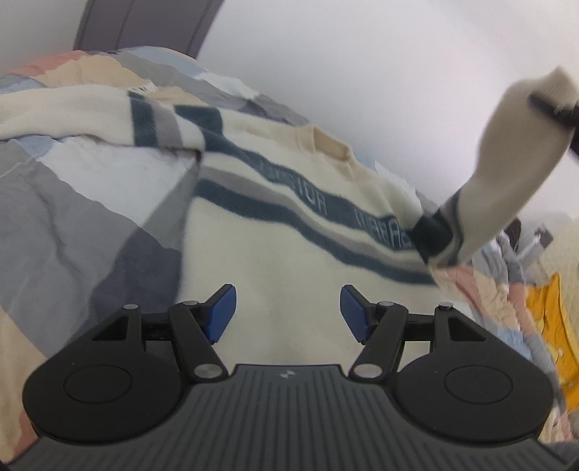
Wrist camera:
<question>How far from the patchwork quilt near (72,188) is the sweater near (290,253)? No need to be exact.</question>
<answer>269mm.</answer>
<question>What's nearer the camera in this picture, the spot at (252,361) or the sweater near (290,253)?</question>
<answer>The spot at (252,361).</answer>
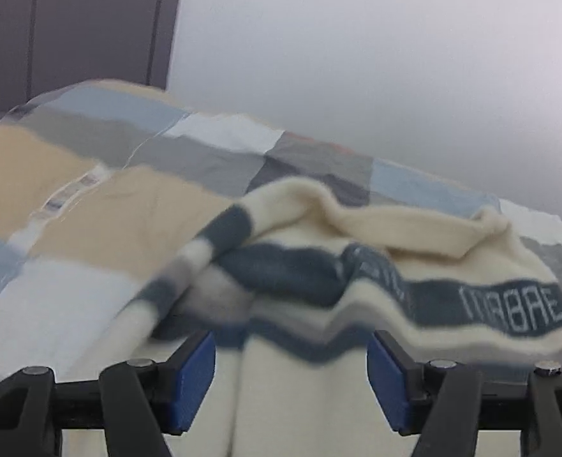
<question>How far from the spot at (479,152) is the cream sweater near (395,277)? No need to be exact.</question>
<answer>1052mm.</answer>
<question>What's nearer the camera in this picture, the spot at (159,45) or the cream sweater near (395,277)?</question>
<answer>The cream sweater near (395,277).</answer>
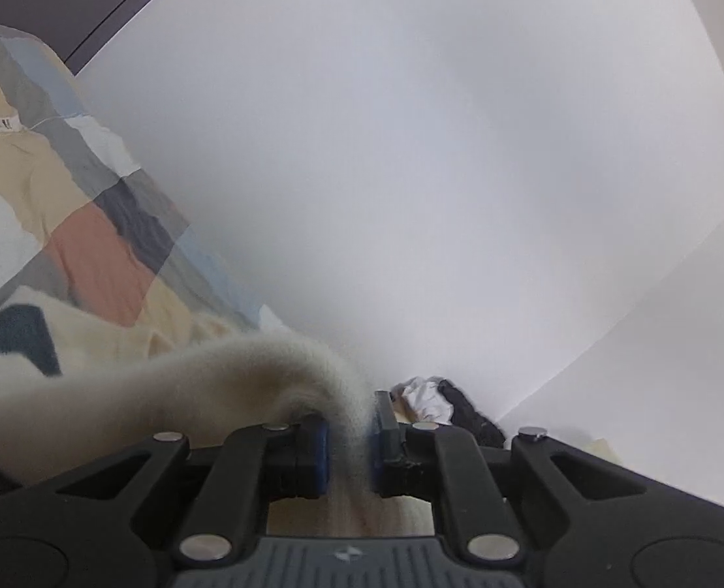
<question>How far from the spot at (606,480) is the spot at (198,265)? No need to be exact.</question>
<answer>1052mm.</answer>
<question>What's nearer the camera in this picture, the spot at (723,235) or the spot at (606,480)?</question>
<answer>The spot at (606,480).</answer>
